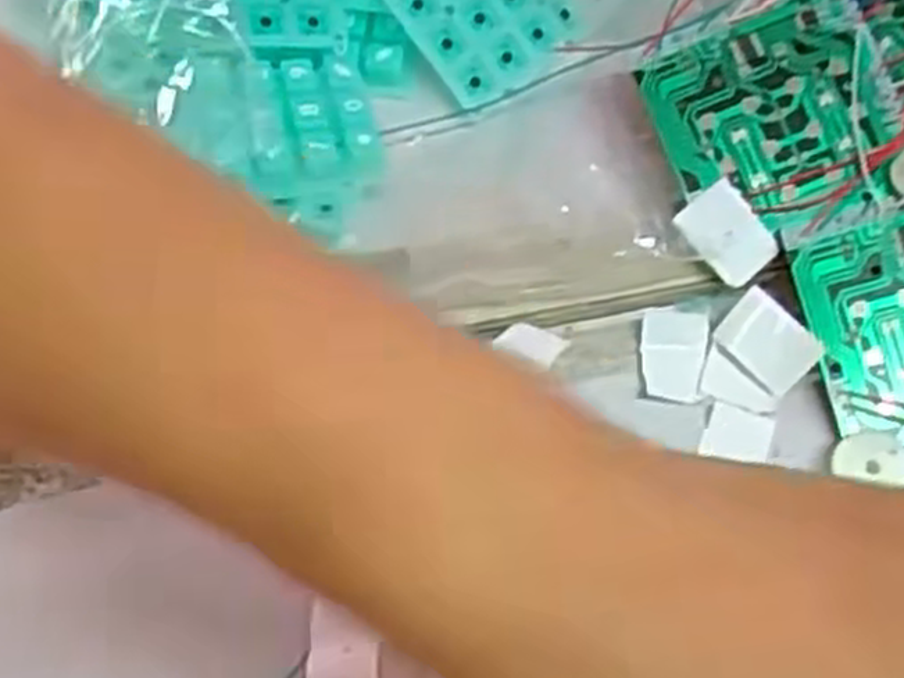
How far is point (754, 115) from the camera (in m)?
0.33
